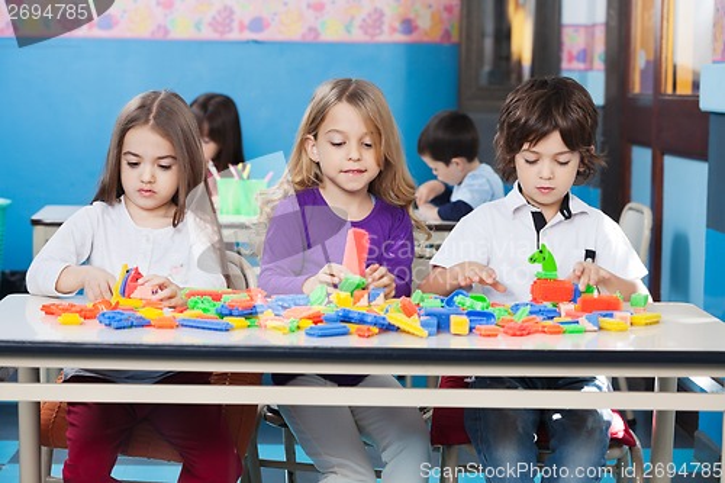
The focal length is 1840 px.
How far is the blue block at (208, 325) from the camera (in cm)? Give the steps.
Edges: (178, 323), (233, 326)
Actual size ~ 9.1 cm
Apparent size = sqrt((233 - 178)**2 + (326 - 323)**2) = 55 px
Distance = focal length * actual size / apparent size = 1840 * 9.1 / 55 = 304.4 cm
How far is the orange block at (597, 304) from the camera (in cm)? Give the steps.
Edges: (577, 303), (623, 302)
Actual size ~ 8.3 cm
Apparent size = sqrt((623 - 577)**2 + (303 - 302)**2) = 46 px
Distance = focal length * actual size / apparent size = 1840 * 8.3 / 46 = 332.0 cm
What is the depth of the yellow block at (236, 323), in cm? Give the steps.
Edges: (223, 320), (248, 321)
Actual size ~ 4.2 cm
Apparent size = sqrt((248 - 223)**2 + (321 - 320)**2) = 25 px
Distance = focal length * actual size / apparent size = 1840 * 4.2 / 25 = 309.1 cm
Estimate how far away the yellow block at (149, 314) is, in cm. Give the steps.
Edges: (138, 310), (163, 314)
Actual size ~ 4.4 cm
Apparent size = sqrt((163 - 138)**2 + (314 - 310)**2) = 25 px
Distance = focal length * actual size / apparent size = 1840 * 4.4 / 25 = 323.8 cm
